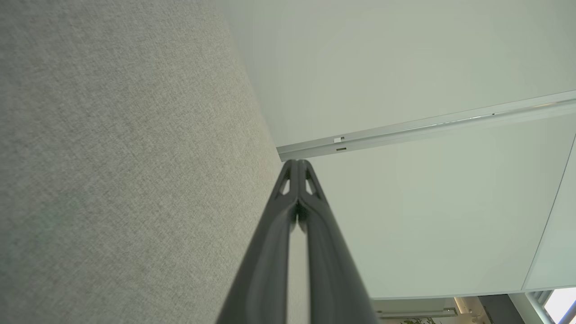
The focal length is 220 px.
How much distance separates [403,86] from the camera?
645mm

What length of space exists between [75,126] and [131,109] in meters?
0.040

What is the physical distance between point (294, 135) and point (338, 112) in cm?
17.3

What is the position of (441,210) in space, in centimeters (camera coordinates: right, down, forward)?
(61.5, 22.3, 86.1)

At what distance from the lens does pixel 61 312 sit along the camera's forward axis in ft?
0.344

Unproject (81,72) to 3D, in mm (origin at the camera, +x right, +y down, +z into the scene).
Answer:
(-128, -51, 130)

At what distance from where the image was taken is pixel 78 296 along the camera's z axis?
0.369ft

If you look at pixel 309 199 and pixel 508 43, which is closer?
pixel 309 199

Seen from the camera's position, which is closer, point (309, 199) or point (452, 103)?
point (309, 199)

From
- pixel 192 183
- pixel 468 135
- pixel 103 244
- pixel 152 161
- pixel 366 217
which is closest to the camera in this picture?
pixel 103 244

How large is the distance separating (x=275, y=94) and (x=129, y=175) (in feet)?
1.988

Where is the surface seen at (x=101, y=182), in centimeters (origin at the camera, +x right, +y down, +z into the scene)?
(-11.6, 1.7, 13.2)

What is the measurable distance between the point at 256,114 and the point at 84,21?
26.4cm

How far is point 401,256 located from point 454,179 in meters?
0.472

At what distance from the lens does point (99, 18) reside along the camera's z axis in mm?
144

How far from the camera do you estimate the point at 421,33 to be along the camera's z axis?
1.853 ft

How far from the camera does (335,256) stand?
59 millimetres

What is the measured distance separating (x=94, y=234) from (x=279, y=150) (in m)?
0.708

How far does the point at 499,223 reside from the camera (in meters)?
0.851

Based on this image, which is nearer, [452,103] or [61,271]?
[61,271]

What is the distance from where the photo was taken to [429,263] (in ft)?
3.368

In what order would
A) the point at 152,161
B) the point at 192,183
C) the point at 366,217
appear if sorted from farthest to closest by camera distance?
1. the point at 366,217
2. the point at 192,183
3. the point at 152,161

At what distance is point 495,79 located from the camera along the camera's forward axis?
1.957ft
